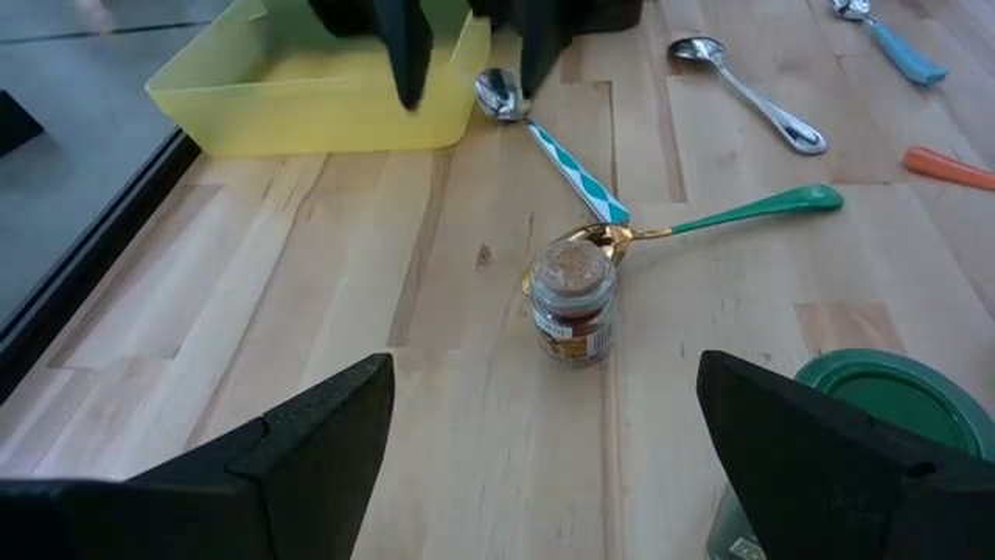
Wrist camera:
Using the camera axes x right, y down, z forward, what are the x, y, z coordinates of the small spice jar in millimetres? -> (31, -7, 222)
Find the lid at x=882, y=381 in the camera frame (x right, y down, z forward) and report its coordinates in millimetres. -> (94, 24, 123)
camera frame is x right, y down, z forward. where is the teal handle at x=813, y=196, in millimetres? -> (184, -52, 294)
